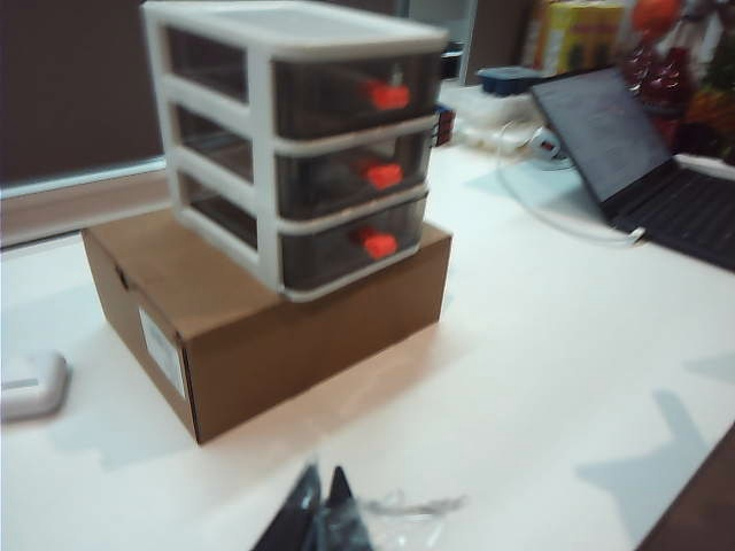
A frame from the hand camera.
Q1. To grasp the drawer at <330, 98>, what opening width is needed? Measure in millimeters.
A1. 39 mm

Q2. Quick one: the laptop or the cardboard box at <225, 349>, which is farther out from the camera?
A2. the laptop

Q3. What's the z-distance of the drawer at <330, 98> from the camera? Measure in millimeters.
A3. 294 mm

